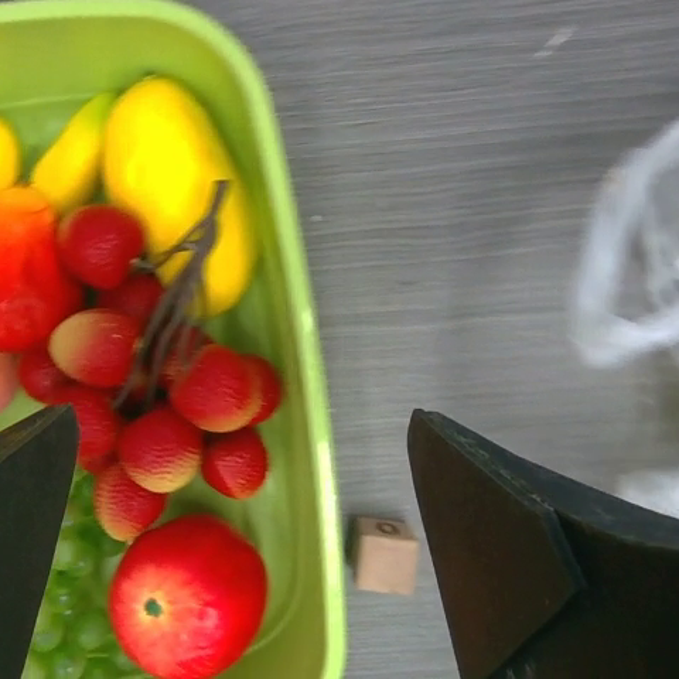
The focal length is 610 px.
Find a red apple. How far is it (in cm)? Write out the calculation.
Position in the image: (187, 600)
Endpoints: (109, 596), (266, 596)
Span in pixels = 266 - 109 = 157 px
Real span: about 7.5 cm
Distance from the camera = focal length * real span / span in pixels = 610 * 7.5 / 157 = 29.1 cm
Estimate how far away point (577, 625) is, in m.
0.072
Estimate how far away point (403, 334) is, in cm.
34.1
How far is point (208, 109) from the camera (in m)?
0.303
